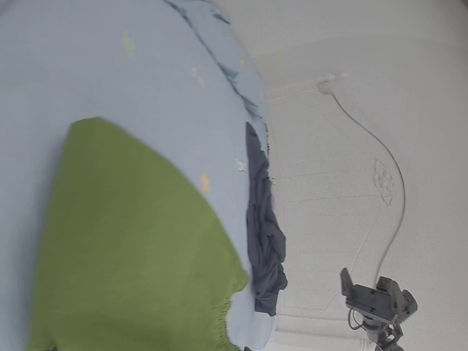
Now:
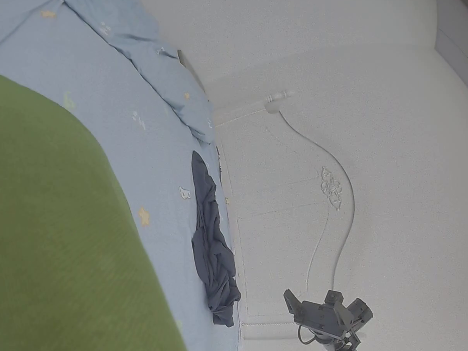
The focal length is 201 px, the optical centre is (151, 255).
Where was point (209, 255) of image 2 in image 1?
[260, 237]
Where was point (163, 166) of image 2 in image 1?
[222, 132]
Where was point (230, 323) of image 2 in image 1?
[272, 312]
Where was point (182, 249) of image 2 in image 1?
[237, 225]
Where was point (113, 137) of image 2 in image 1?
[175, 90]
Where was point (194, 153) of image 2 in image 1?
[247, 124]
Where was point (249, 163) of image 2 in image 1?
[299, 144]
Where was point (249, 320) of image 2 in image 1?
[285, 311]
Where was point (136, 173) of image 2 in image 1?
[198, 132]
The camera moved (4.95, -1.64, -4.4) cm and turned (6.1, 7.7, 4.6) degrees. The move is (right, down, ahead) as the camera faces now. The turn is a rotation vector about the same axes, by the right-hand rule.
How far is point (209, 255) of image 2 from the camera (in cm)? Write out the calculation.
Match in image 1: (260, 237)
Lens distortion: too large to triangulate
Depth ≈ 57.5 cm
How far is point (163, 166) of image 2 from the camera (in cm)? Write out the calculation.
Match in image 1: (222, 132)
Lens distortion: too large to triangulate
Depth ≈ 46.9 cm
